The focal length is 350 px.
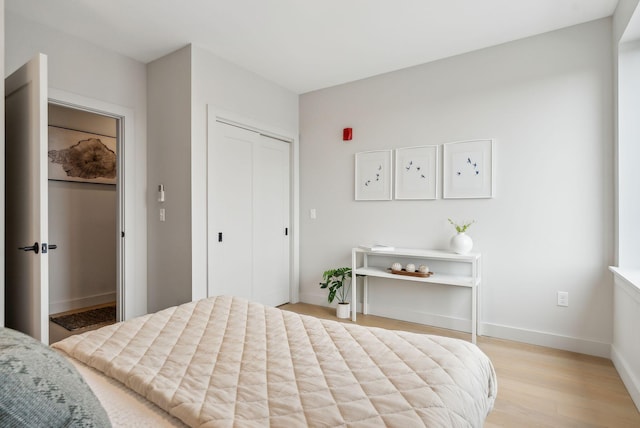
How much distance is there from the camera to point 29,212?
2021 mm

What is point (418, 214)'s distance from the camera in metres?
3.42

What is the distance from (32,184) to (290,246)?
8.55 feet

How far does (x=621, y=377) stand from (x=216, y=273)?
3.14 m

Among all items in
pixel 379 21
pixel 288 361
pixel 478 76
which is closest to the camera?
pixel 288 361

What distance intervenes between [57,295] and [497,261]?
446cm

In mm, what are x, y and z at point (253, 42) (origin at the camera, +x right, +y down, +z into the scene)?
(-568, -1464, 2969)

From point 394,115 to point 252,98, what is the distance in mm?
1466

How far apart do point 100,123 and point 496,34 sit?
4268 mm

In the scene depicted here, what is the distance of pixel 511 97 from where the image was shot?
2971 mm

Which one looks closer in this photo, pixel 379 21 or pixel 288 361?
pixel 288 361

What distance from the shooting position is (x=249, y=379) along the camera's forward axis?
3.65 ft

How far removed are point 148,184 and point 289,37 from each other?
1.85 m

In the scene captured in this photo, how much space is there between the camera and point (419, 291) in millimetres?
3430

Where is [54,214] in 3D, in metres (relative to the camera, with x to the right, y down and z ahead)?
(-2.85, 0.01, 3.73)

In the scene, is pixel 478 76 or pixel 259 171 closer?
pixel 478 76

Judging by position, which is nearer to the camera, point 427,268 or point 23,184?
point 23,184

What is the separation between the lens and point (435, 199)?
10.9ft

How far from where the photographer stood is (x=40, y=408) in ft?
1.95

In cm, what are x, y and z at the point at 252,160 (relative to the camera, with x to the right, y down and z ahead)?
(-70, -56, 362)

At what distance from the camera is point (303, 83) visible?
3881 millimetres

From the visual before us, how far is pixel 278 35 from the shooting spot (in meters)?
2.86

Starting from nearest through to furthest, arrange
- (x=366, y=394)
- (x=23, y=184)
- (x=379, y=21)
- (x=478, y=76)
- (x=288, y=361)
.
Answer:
(x=366, y=394)
(x=288, y=361)
(x=23, y=184)
(x=379, y=21)
(x=478, y=76)
